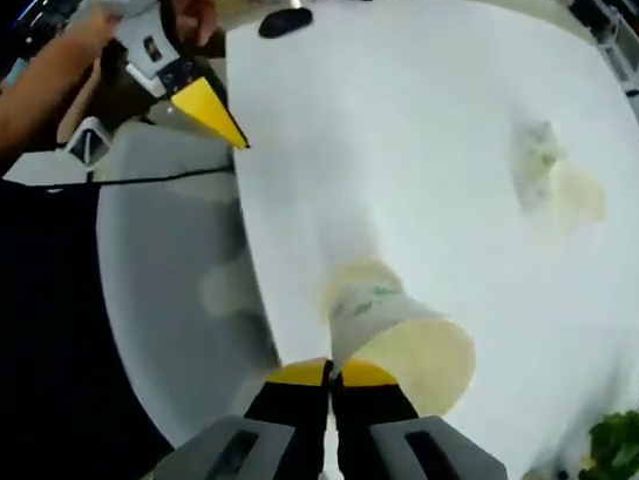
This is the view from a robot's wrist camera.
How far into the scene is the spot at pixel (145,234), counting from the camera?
0.223 m.
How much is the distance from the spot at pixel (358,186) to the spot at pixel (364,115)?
0.101 m.
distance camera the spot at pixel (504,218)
0.264 m.
